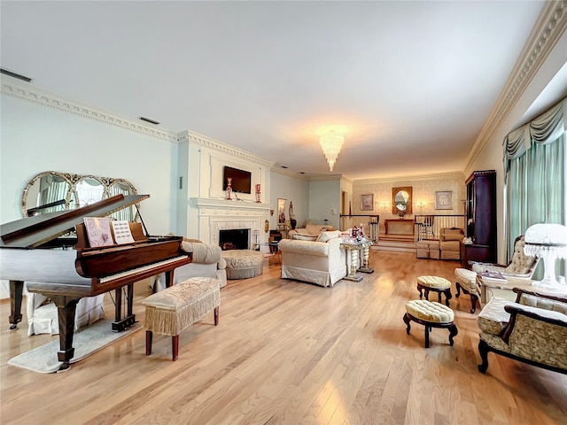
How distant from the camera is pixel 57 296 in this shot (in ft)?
6.00

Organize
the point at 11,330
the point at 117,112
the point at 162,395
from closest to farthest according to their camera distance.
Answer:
the point at 162,395 < the point at 11,330 < the point at 117,112

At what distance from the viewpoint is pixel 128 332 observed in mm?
2490

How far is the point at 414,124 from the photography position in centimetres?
437

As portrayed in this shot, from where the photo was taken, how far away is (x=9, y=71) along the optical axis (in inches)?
114

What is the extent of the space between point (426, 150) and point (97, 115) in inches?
284

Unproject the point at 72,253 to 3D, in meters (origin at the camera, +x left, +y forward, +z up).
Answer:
(1.61, 1.79, -0.31)

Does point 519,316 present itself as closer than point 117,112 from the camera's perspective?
Yes

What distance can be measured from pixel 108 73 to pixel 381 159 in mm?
6630

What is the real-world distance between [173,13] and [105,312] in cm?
342

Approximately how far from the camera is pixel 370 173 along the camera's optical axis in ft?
30.4

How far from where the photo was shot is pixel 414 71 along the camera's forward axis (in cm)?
276

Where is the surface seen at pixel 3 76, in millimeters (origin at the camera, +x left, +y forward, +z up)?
(3653, 3064, 1777)

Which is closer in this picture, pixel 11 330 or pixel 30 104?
pixel 11 330

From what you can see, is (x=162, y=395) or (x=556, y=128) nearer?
(x=162, y=395)

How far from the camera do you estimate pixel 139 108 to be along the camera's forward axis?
3.93m

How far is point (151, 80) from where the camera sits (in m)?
3.06

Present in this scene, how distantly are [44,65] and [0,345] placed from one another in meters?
3.06

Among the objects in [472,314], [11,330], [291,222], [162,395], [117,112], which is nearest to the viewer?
[162,395]

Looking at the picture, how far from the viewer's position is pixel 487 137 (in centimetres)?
470

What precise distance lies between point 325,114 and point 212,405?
3966 mm

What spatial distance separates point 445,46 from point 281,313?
3454 millimetres

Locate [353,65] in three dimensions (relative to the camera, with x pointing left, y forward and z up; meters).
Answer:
(-0.80, 2.66, 1.67)
